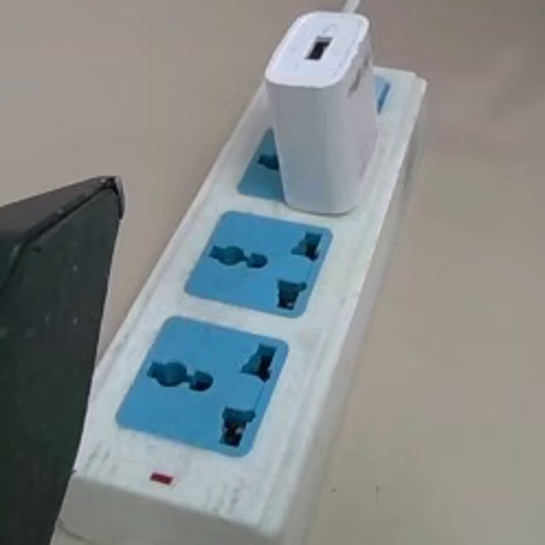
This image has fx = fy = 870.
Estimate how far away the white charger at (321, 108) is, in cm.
25.4
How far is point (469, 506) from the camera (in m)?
0.21
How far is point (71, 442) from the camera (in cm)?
8.3
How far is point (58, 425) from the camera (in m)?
0.08
